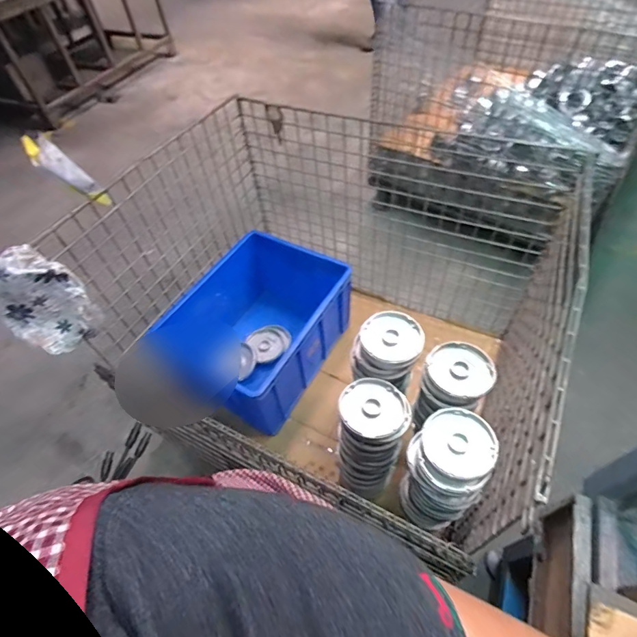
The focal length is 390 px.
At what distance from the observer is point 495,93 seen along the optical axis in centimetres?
181.6

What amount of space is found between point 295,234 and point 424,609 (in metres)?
1.451

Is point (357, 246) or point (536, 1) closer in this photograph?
point (357, 246)

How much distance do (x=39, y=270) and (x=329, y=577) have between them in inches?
32.87

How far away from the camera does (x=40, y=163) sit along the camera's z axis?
711mm

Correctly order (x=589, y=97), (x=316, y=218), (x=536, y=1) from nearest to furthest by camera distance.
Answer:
(x=316, y=218) → (x=589, y=97) → (x=536, y=1)

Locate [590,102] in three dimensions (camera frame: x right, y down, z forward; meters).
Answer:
(1.071, -0.848, 1.541)

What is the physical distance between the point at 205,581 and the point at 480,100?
7.004 ft

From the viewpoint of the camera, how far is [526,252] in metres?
1.093

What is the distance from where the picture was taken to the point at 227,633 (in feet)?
0.393

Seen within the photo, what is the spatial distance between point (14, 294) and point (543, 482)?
930 mm

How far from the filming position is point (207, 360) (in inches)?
49.45

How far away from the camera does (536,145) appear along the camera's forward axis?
151.4cm

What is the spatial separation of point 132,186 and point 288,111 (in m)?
0.492

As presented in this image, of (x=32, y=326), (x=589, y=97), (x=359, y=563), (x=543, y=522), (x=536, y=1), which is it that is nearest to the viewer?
(x=359, y=563)

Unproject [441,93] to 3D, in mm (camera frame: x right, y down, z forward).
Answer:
(518, -951, 1654)

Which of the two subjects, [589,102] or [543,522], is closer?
[543,522]

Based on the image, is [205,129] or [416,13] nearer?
[205,129]

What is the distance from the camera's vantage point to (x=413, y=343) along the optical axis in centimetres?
89.4

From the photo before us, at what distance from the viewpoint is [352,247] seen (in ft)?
4.626

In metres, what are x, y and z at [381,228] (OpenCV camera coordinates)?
(0.208, -0.295, 1.288)

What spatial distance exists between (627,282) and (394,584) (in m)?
2.187

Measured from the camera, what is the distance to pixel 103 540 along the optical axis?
13.7 cm
